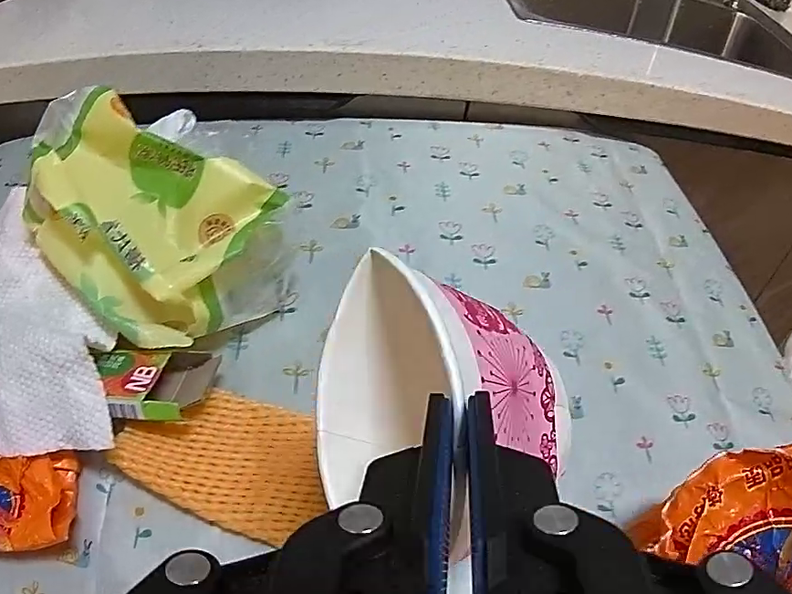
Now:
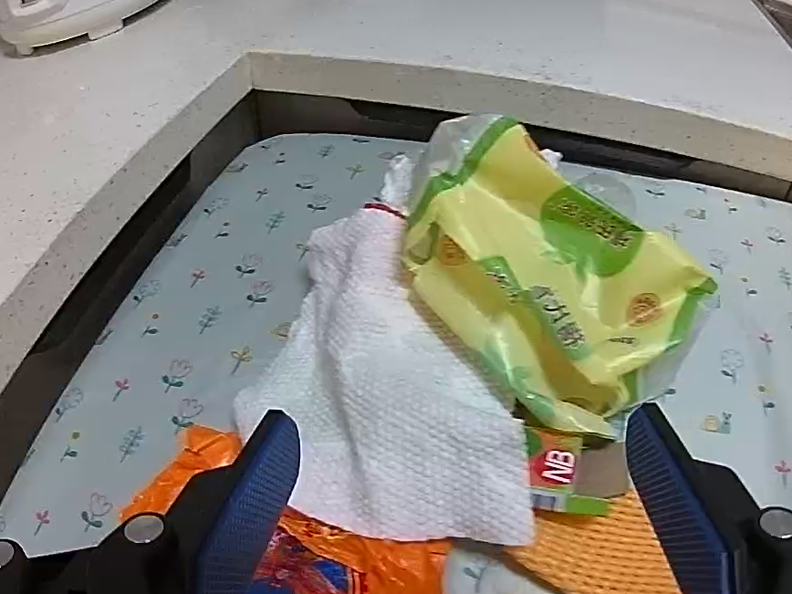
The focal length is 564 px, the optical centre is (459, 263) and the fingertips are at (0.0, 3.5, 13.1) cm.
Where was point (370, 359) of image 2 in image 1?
[4, 309]
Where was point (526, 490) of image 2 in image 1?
[102, 399]
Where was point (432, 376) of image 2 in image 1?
[51, 315]
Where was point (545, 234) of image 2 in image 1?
[134, 180]
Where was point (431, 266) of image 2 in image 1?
[46, 224]
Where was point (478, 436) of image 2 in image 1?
[58, 354]
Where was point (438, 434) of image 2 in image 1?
[35, 358]
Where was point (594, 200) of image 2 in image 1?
[165, 141]
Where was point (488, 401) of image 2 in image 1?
[94, 331]
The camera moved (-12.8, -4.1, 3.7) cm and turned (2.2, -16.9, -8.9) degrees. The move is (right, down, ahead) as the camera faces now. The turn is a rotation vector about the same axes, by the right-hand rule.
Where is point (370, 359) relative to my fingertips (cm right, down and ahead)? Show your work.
Same point in image 1: (4, 309)
Lens distortion: too large to triangulate
Depth by eye ≈ 24.6 cm
Right of the camera = (x − centre x) × depth / focal length = (370 − 459) × 24.6 / 564 = -3.9 cm
Down from the camera = (y − centre y) × depth / focal length = (359 − 263) × 24.6 / 564 = 4.2 cm
From the fingertips = (right, down, depth) − fingertips = (-3.9, 4.2, 24.6) − (0.0, 3.5, 13.1) = (-3.9, 0.7, 11.5) cm
Would closing now pinch that exact spot? no
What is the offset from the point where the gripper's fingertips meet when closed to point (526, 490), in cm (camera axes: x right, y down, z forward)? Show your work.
Same point in image 1: (102, 399)
Lens distortion: too large to triangulate
Depth by eye ≈ 20.9 cm
Right of the camera ≈ 2.6 cm
Down from the camera ≈ 9.0 cm
From the fingertips = (right, down, depth) − fingertips = (2.6, 9.0, 20.9) − (0.0, 3.5, 13.1) = (2.6, 5.5, 7.8) cm
Would closing now pinch that exact spot? no
